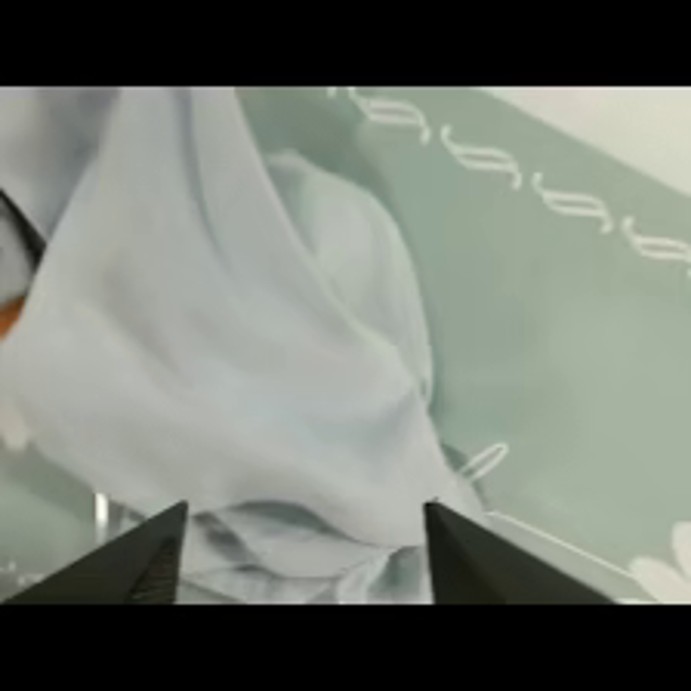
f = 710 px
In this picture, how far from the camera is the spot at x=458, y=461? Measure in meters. about 0.281 meters
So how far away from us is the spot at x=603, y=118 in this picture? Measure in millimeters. about 237 millimeters
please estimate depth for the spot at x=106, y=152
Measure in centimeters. about 23.9 centimeters
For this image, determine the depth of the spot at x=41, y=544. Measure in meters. about 0.292 meters
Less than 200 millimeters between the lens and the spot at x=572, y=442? no
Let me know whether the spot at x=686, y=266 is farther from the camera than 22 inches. no
